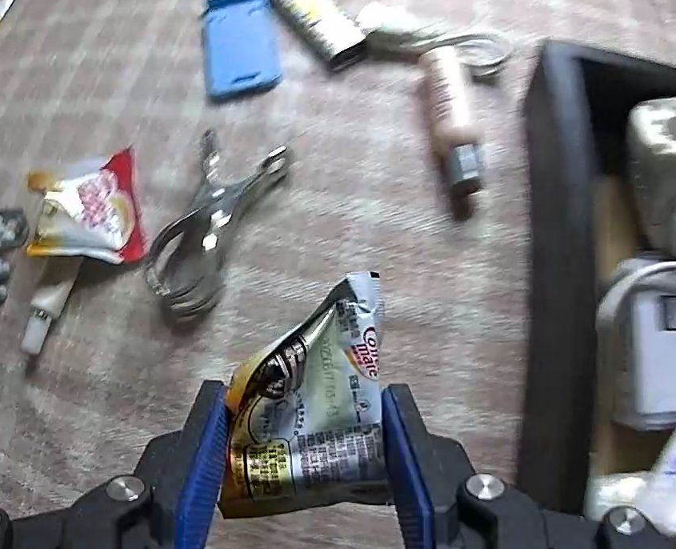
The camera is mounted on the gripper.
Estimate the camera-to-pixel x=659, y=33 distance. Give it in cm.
I'd estimate 23.7 cm.
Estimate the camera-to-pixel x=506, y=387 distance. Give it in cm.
I'd estimate 18.9 cm.
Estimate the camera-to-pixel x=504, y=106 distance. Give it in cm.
I'd estimate 22.7 cm.
